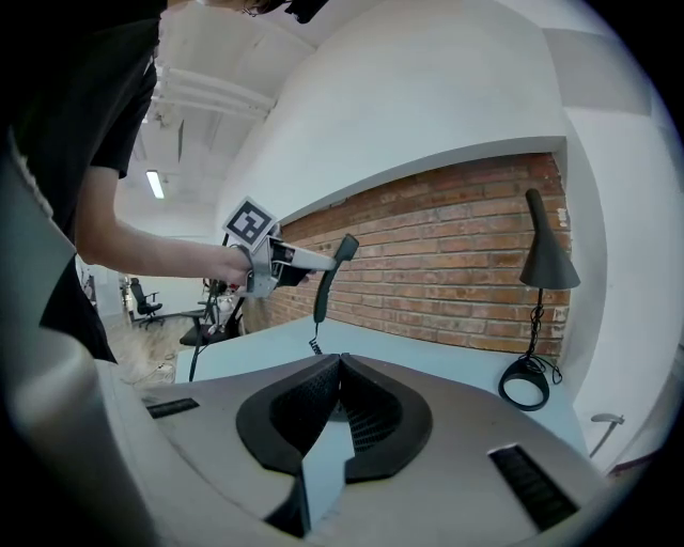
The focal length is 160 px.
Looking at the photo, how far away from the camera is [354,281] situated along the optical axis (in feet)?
2.69

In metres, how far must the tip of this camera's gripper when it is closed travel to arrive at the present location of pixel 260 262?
0.18

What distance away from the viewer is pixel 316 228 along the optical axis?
3.199 ft

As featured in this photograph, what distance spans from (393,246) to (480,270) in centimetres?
34.1

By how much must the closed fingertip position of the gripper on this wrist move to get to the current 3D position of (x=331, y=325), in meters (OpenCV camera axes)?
(-0.051, 0.220, 0.770)

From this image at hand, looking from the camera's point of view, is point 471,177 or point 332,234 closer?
point 471,177

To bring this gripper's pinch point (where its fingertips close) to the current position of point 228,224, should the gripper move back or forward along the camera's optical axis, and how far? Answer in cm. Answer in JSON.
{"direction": "forward", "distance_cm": 9.5}

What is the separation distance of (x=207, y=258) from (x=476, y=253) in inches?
27.68

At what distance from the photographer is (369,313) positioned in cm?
77.4

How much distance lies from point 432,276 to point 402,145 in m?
0.48

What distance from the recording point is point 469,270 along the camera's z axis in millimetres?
470

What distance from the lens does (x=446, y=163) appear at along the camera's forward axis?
424mm

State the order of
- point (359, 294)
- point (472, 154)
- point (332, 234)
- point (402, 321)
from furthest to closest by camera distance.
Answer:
point (332, 234), point (359, 294), point (402, 321), point (472, 154)

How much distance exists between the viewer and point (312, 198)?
30.54 inches

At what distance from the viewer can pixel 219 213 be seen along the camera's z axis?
2.89 m

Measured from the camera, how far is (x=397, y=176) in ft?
1.79

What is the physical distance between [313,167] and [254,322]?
209.5 centimetres

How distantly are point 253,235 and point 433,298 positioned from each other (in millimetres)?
607

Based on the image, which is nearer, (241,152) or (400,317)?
(400,317)

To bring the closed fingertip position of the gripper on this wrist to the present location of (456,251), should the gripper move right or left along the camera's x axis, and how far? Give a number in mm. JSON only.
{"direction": "right", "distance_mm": 407}

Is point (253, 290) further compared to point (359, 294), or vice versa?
point (359, 294)

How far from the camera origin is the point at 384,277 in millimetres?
703

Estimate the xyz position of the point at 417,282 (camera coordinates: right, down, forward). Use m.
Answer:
(0.295, 0.025, 0.604)

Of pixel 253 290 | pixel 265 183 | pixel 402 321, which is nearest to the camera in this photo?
pixel 253 290

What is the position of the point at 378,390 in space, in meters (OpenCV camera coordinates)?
(0.018, 0.055, 0.068)

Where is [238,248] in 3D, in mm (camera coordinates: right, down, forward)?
(-165, -44, 232)

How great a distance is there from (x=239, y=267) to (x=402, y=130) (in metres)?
0.65
